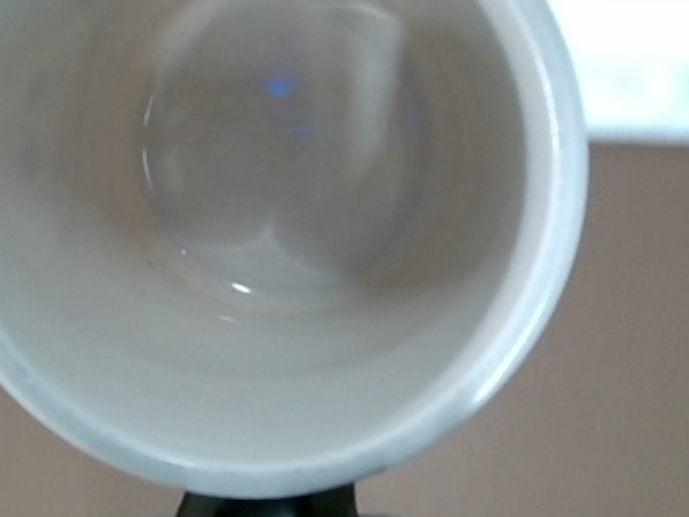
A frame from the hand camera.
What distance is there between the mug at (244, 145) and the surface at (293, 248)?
Best guess: 27 millimeters.

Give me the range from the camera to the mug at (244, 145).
180 millimeters, roughly.

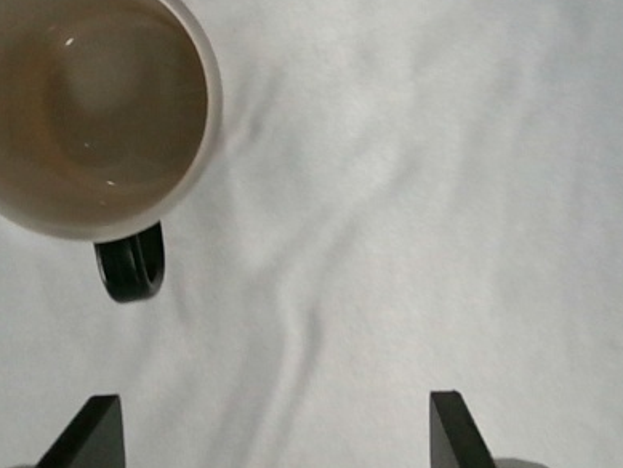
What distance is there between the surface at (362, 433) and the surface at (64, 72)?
Best guess: 226 millimeters.

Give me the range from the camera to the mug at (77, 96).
277 millimeters, roughly.

